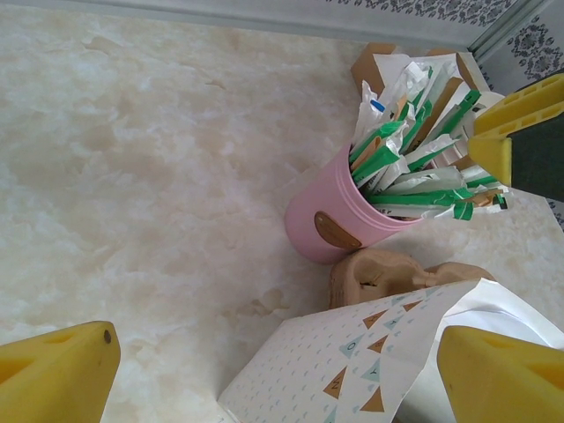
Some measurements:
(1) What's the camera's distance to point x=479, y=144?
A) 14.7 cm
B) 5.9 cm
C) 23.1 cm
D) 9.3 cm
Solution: C)
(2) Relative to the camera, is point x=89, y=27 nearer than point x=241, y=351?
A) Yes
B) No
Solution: B)
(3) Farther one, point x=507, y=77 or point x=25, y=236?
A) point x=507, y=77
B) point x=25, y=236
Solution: A)
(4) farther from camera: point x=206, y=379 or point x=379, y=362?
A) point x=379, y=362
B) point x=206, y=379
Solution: B)
